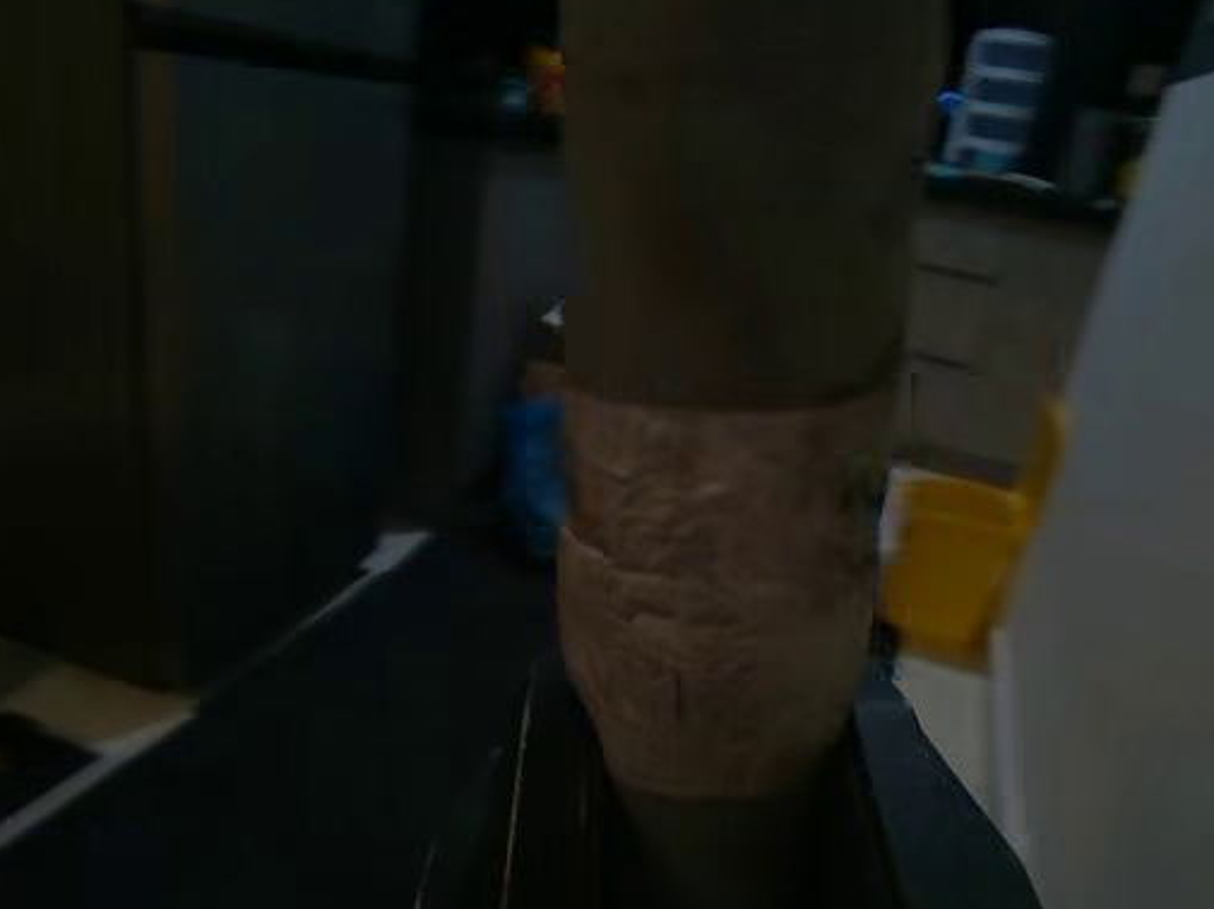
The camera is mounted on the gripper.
Query: Find the distance between the grip and the camera.
Result: roughly 66 mm
Query: the grip how wide
Result: roughly 23 mm
